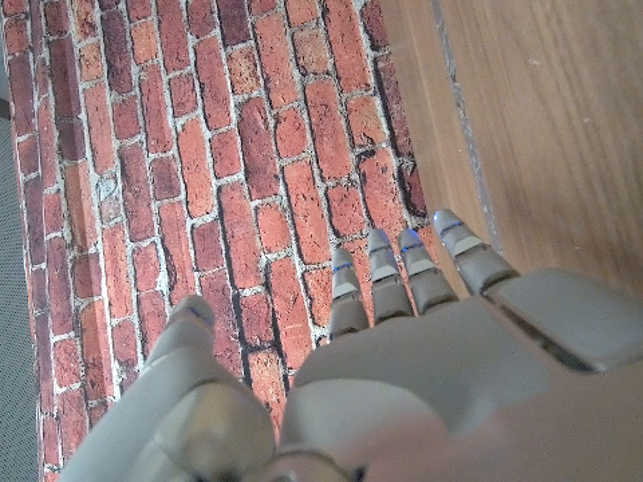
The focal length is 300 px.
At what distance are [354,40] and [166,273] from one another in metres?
0.538

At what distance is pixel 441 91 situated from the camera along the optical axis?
0.947 ft

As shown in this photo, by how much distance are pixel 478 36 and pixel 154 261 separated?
61.0 cm

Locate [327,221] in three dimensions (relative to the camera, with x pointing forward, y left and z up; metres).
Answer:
(0.533, -0.012, 0.031)

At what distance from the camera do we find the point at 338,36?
56.3 centimetres

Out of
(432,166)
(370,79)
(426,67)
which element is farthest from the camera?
(370,79)

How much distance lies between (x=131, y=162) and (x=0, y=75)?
3.663 ft

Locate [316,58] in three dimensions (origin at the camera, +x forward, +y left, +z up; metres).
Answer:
(0.568, 0.008, 0.315)

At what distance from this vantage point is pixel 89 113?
0.672 metres

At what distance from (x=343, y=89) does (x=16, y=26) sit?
81.3 cm

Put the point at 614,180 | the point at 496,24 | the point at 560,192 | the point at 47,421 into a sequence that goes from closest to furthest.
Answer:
the point at 614,180 → the point at 560,192 → the point at 496,24 → the point at 47,421

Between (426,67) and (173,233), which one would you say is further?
(173,233)

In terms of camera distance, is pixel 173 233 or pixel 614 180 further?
pixel 173 233

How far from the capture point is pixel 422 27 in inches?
12.17

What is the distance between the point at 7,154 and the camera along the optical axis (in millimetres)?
1297

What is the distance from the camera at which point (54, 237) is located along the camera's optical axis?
64.2cm

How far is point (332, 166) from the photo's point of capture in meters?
0.540

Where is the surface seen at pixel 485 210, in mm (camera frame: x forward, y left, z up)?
(236, -132, 22)

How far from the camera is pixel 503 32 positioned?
0.162 meters

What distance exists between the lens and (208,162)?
0.594 metres

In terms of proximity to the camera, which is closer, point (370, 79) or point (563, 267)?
point (563, 267)

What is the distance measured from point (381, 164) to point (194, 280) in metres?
0.399

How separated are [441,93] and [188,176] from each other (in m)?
0.490
